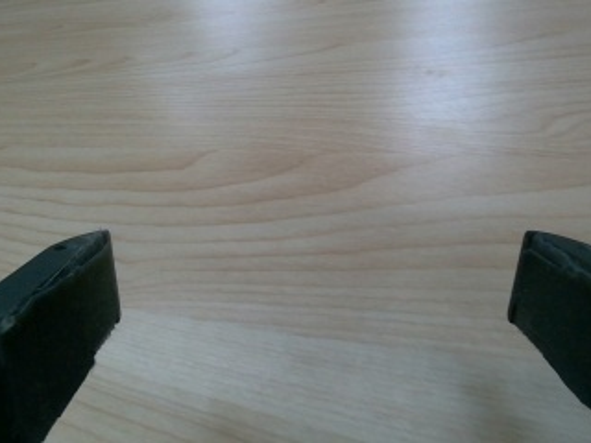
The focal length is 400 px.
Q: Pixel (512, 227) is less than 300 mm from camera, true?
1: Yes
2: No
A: 1: Yes
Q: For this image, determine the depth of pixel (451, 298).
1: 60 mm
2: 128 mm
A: 2: 128 mm
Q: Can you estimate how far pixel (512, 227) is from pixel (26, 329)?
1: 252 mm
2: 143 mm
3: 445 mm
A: 2: 143 mm
